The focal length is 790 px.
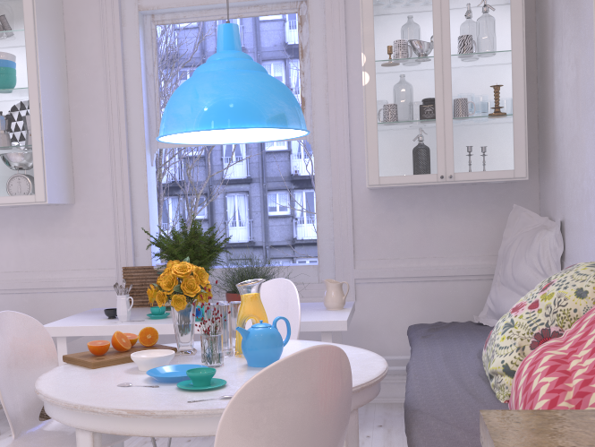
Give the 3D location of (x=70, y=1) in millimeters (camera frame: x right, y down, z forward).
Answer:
(-1376, -1341, 4819)

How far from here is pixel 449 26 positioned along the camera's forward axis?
4.17m

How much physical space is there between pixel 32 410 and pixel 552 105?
9.54 feet

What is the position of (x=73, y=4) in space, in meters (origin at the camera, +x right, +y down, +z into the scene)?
(-1.35, -1.32, 4.82)

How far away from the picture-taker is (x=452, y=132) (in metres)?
4.18

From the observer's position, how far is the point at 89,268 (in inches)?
191

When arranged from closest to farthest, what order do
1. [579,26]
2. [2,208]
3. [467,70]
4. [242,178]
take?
1. [579,26]
2. [467,70]
3. [2,208]
4. [242,178]

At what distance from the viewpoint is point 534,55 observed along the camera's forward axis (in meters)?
4.51

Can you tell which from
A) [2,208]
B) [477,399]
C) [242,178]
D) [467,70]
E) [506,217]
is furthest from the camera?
[242,178]

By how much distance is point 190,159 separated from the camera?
26.8 feet

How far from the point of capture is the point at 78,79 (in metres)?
4.82

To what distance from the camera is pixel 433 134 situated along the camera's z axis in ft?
13.7

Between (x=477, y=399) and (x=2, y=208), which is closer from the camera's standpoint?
(x=477, y=399)

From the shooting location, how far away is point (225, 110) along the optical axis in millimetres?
2682

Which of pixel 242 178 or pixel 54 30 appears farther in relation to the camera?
pixel 242 178

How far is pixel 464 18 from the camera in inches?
164

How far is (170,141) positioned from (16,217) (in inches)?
88.7

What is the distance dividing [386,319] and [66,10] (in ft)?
8.75

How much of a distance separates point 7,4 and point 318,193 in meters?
2.05

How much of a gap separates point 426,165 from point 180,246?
135 centimetres

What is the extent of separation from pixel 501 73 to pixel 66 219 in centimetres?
267

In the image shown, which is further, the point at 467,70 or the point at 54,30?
the point at 54,30

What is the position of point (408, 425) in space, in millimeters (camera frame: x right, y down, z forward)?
(336, 610, 2393)
